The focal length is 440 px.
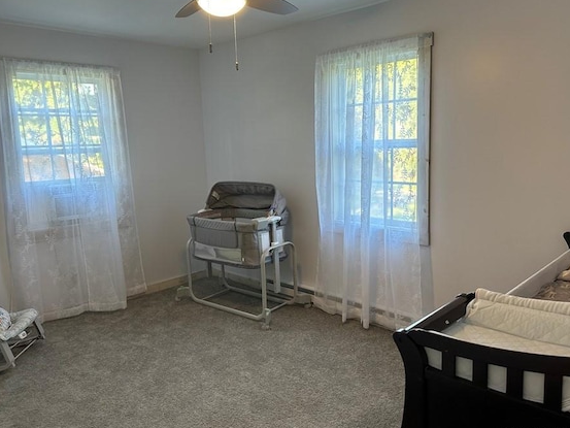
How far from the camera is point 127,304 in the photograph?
4.07 metres

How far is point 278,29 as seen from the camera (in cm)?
377

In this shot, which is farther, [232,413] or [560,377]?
[232,413]

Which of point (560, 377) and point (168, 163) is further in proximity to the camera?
point (168, 163)

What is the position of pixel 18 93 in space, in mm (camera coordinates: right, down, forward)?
(-2049, -928, 3434)

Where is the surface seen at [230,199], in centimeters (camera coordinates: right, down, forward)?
(-51, -14, 420)

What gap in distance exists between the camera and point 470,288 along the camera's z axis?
2962 mm

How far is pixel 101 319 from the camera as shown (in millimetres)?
3777

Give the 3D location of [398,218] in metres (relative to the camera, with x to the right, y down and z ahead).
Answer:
(0.82, 0.03, 3.19)

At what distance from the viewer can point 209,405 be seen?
249 centimetres

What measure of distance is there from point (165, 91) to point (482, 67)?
9.55 ft

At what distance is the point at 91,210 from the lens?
3833 mm

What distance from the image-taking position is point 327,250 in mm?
3678

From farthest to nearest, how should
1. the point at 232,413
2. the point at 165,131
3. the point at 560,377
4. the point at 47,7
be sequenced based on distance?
the point at 165,131, the point at 47,7, the point at 232,413, the point at 560,377

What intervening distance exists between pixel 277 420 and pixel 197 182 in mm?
2902

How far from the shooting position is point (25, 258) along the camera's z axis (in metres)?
3.57

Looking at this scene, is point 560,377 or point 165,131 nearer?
point 560,377

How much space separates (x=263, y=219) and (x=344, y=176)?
732mm

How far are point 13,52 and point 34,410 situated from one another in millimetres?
2602

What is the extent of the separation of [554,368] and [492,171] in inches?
69.1

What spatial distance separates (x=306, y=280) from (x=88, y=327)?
1.86 meters

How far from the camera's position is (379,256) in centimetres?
336

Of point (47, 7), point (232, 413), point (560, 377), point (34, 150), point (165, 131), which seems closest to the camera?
point (560, 377)
